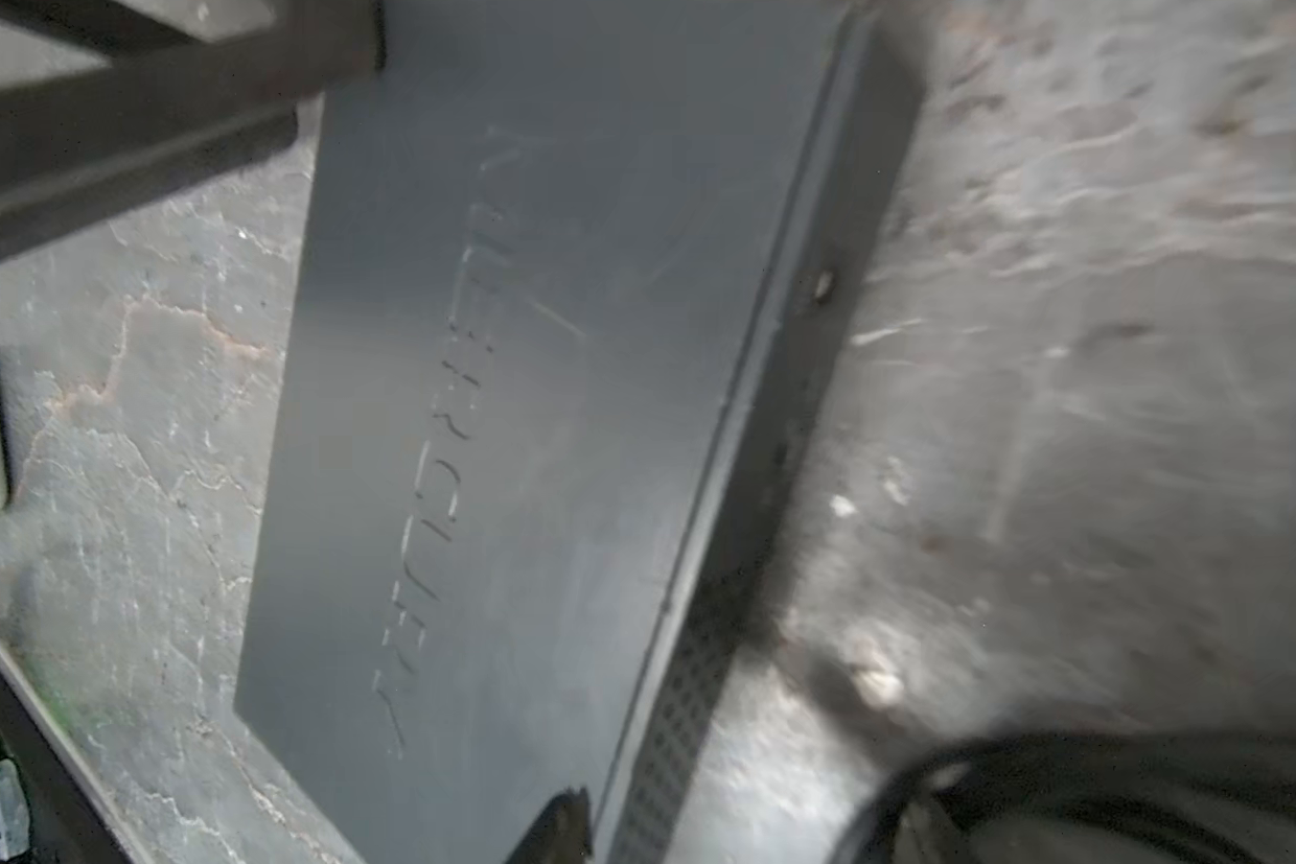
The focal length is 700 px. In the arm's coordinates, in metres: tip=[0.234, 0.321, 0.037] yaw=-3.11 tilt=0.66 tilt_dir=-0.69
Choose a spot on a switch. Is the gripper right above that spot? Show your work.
Switch: at (544, 346)
Where the gripper would land: (819, 742)
Error right in the image ≈ -0.035 m
Error up in the image ≈ 0.062 m
Image right, in the arm's axes = (cos(yaw), sin(yaw)) = (cos(-3.11), sin(-3.11)) = (-1.000, -0.032)
Image up, in the arm's axes = (-sin(yaw), cos(yaw)) = (0.032, -1.000)
Move = error right × image right + error up × image up = -0.035 × (-1.000, -0.032) + 0.062 × (0.032, -1.000) = (0.037, -0.061) m
New position = tip + move = (0.234, 0.321) + (0.037, -0.061) = (0.271, 0.260) m
Distance to move = √(0.037² + (-0.061)²) = 0.071 m
Lined up (within 0.02 m)? 0.071 ≥ 0.02, so no
